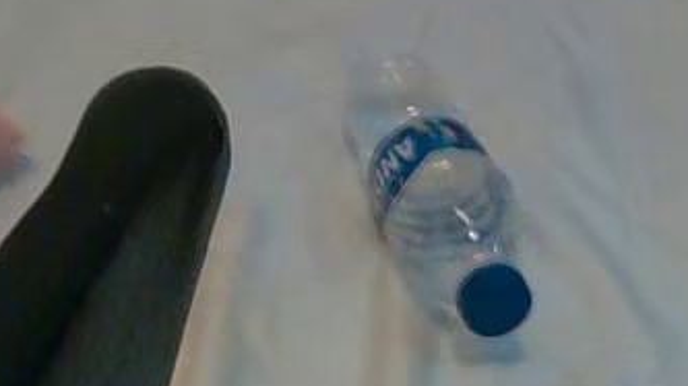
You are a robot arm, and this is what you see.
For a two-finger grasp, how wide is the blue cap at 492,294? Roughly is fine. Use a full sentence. To fit around the blue cap at 492,294, the fingers should spread 3 centimetres.
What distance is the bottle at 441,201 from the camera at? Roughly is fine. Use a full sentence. The distance from the camera to the bottle at 441,201 is 37 centimetres.
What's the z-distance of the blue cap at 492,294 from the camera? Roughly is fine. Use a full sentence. In this image, the depth of the blue cap at 492,294 is roughly 34 centimetres.
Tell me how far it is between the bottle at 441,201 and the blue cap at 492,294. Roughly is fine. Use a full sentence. Going straight from the bottle at 441,201 to the blue cap at 492,294 covers 5 centimetres.
